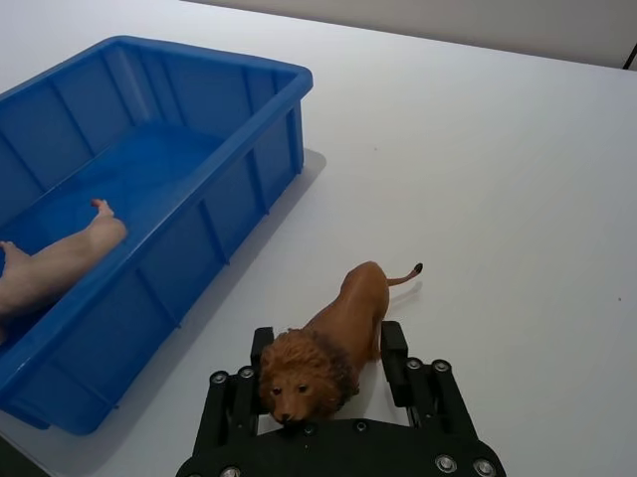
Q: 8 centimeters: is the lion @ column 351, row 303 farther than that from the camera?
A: yep
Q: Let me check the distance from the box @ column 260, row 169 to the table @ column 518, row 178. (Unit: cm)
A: 18.5
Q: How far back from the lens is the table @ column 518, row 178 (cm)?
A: 28.0
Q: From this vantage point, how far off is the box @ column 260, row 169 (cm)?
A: 23.2
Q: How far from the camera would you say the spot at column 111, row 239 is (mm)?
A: 227
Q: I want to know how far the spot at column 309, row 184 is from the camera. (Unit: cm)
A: 28.5
